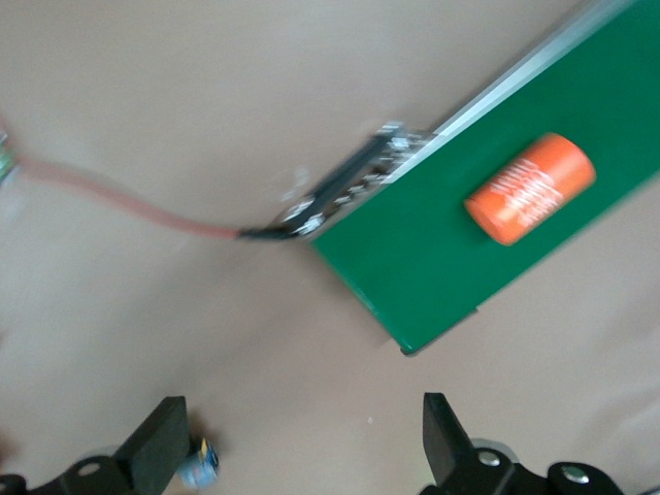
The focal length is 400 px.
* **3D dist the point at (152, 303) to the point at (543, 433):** 53cm
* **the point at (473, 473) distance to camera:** 10cm
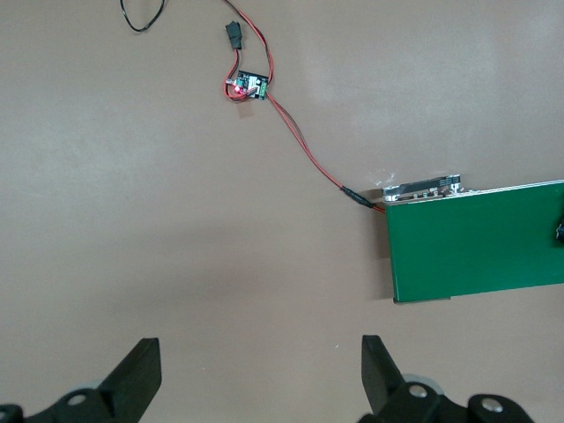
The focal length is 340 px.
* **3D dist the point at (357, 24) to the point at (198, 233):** 42cm
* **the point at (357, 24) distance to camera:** 52cm
